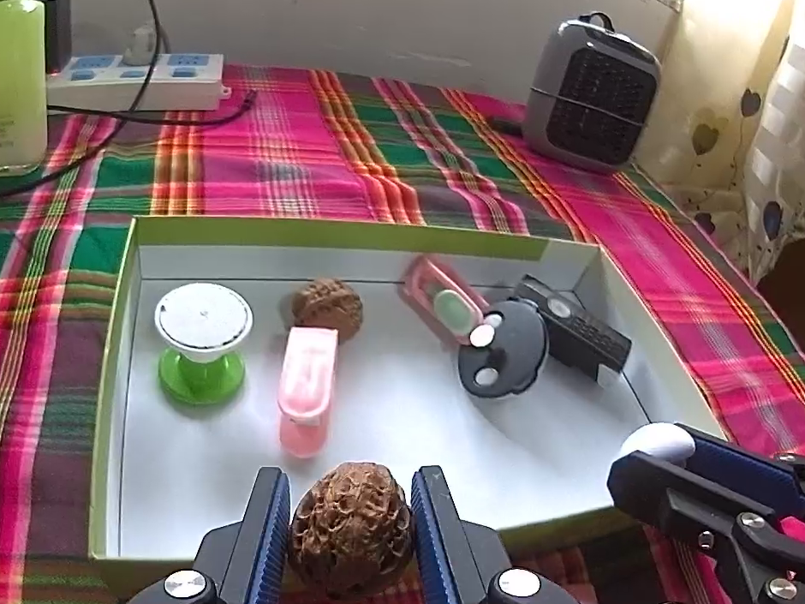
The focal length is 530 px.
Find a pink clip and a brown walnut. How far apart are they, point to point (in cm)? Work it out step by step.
Pink clip: at (307, 385), depth ≈ 17.7 cm
Brown walnut: at (351, 531), depth ≈ 9.9 cm
Offset across the image ≈ 2.7 cm
Depth offset = 17.7 − 9.9 = 7.8 cm
Total distance = √(offset across the image² + depth offset²) = √(2.7² + 7.8²) = 8.3 cm
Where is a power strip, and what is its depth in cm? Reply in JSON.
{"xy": [109, 83], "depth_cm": 32.9}
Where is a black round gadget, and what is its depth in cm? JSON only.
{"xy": [503, 355], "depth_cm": 21.3}
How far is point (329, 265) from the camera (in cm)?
24.2
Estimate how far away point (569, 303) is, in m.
0.242
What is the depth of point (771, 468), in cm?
12.2
